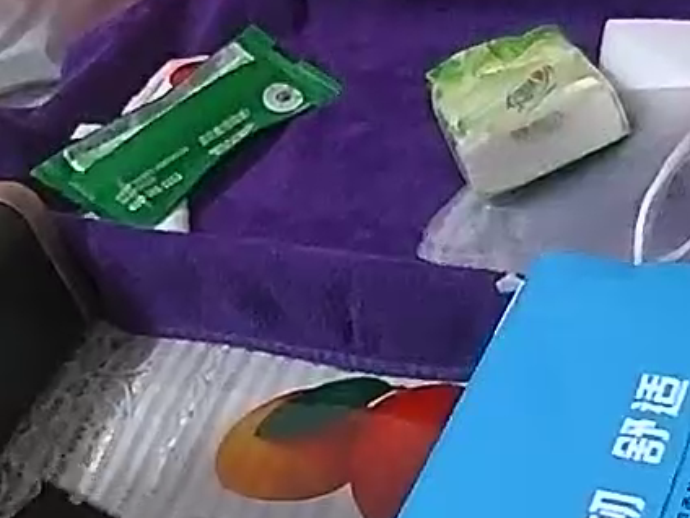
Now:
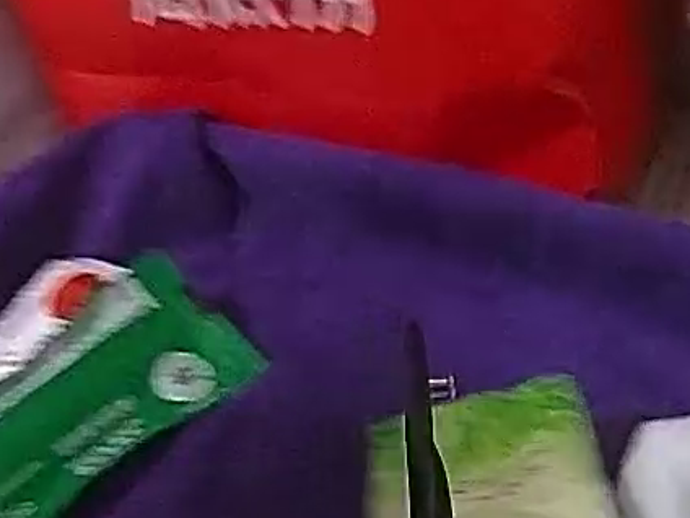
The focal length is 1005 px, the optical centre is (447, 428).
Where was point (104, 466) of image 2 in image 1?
[232, 149]
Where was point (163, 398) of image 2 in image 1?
[270, 109]
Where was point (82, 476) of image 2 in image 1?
[215, 156]
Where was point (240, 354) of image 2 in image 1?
[321, 82]
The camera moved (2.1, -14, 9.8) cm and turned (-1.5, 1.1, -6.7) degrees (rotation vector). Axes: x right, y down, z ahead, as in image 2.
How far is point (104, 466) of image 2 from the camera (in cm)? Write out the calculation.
Same point in image 1: (232, 149)
Lens distortion: too large to triangulate
Depth ≈ 27.9 cm
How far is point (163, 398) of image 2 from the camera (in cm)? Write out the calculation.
Same point in image 1: (270, 109)
Lens distortion: too large to triangulate
Depth ≈ 29.3 cm
